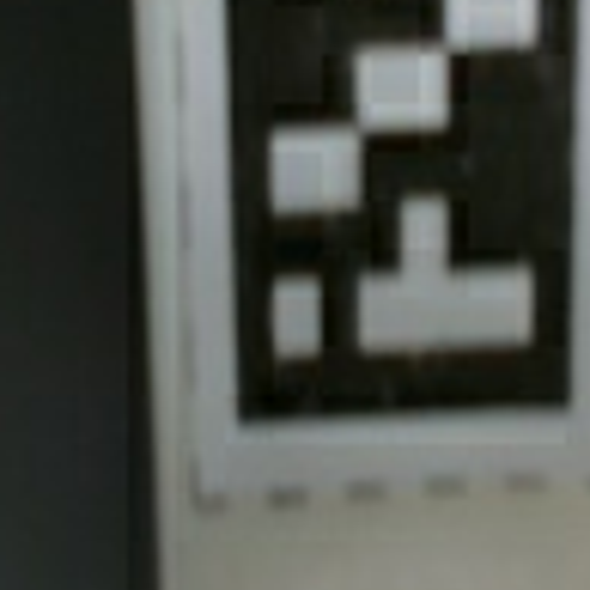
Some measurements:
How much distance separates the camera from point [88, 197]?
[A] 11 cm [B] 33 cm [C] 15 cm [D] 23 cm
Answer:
[D] 23 cm
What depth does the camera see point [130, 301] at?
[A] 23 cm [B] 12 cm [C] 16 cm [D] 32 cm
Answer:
[A] 23 cm
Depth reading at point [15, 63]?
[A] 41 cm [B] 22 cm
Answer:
[B] 22 cm
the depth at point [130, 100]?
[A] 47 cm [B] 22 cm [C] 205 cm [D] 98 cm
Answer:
[B] 22 cm
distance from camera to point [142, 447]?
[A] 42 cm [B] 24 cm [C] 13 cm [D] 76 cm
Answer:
[B] 24 cm
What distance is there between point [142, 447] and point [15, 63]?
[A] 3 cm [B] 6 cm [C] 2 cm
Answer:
[B] 6 cm
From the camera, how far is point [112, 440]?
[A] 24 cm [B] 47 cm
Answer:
[A] 24 cm
